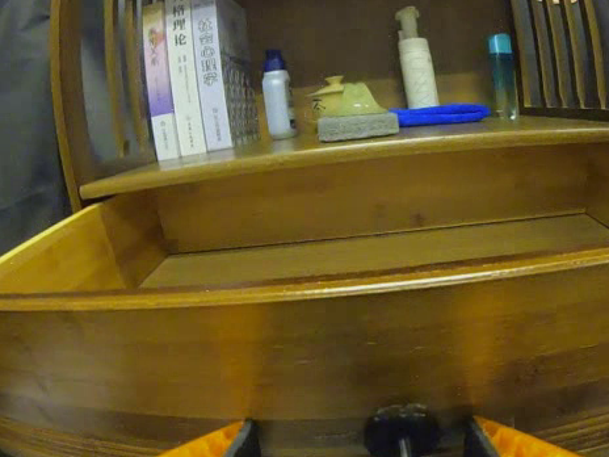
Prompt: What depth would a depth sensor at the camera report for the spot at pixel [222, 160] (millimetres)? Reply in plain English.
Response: Roughly 357 mm from the viewpoint.

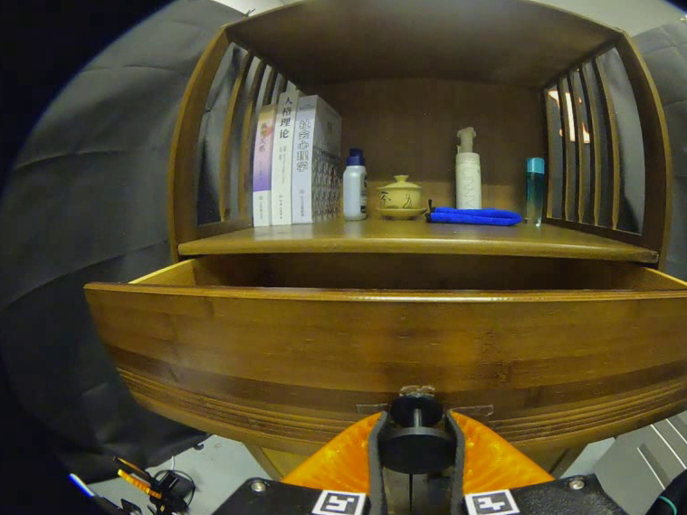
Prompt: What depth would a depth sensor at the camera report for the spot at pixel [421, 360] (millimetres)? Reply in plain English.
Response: Roughly 132 mm from the viewpoint.

